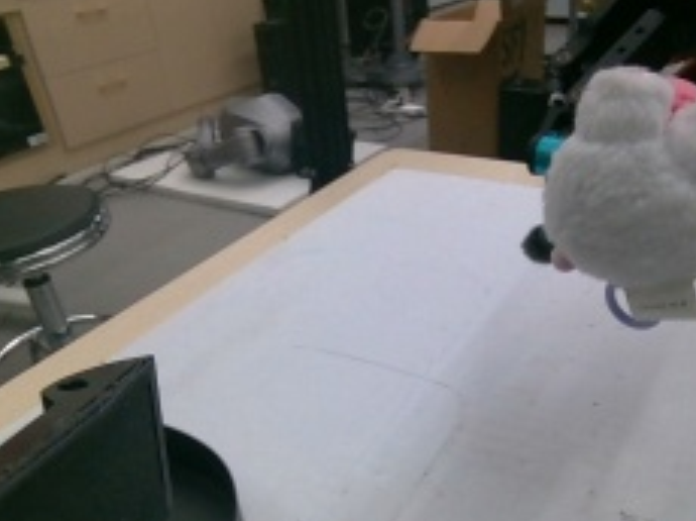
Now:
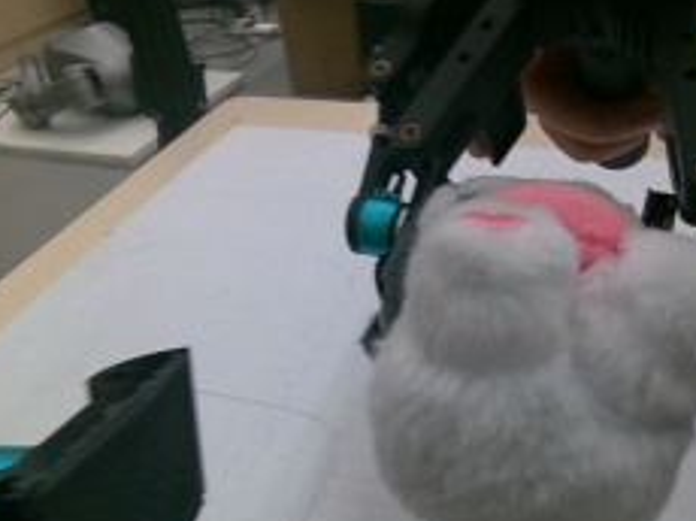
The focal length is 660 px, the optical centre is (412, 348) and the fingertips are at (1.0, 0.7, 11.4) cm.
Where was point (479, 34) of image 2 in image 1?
[634, 36]
